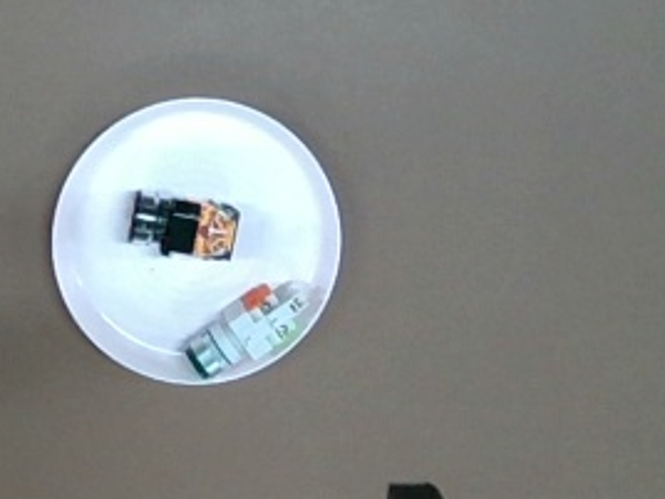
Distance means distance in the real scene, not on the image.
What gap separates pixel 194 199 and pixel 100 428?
16.6 centimetres

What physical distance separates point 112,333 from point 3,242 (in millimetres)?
93

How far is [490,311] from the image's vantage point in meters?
0.678

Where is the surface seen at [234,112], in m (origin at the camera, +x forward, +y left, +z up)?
(0.610, 0.063, 0.087)

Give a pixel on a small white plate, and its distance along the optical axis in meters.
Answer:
(102, 301), 0.619 meters

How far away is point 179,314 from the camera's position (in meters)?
0.632

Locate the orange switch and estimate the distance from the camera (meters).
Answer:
[187,227], 0.594 meters

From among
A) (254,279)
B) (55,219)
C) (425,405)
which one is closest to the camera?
(55,219)

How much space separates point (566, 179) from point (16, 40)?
375mm

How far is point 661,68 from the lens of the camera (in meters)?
0.673

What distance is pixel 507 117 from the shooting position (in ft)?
2.157

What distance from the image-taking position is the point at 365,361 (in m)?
0.666

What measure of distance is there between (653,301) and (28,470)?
436 mm

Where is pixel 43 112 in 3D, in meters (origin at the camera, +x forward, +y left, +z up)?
(0.595, 0.185, 0.087)

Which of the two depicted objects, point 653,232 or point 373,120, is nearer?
point 373,120

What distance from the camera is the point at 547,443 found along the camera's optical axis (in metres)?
0.702

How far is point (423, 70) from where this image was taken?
64.0cm

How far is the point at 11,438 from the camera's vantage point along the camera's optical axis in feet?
2.055

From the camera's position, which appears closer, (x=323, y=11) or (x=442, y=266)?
(x=323, y=11)
